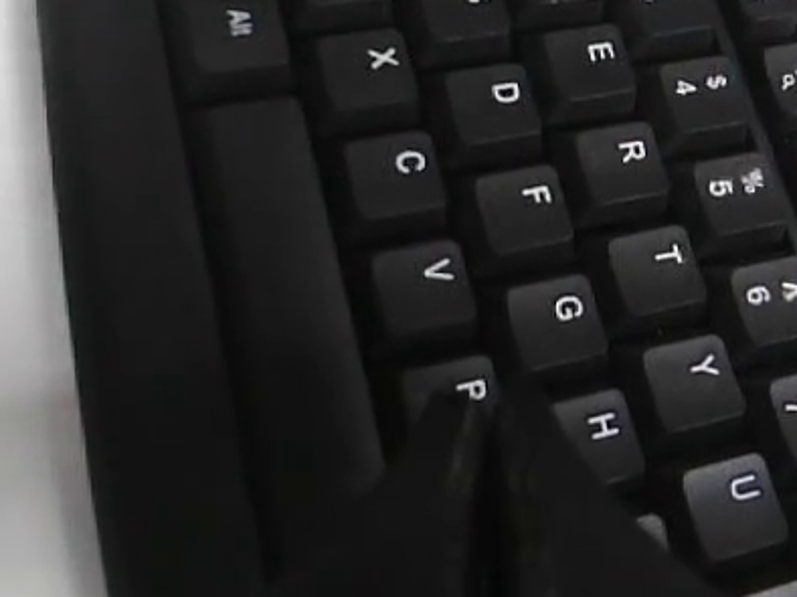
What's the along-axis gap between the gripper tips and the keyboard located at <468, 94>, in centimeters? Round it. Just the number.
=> 6
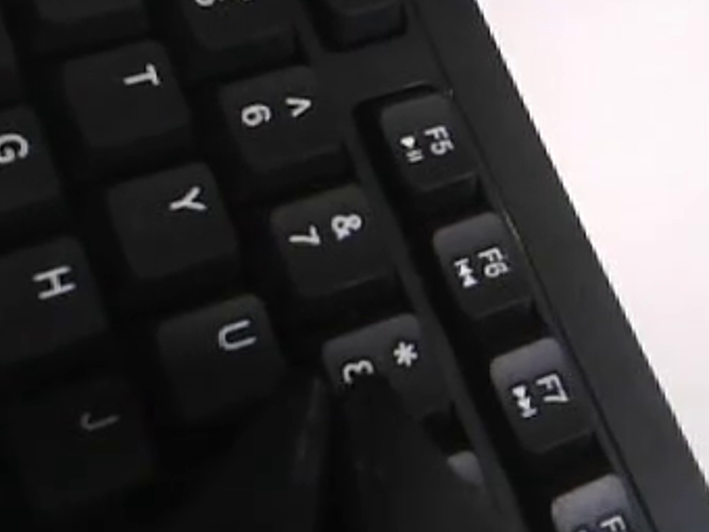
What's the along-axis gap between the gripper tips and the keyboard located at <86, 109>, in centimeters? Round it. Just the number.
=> 3
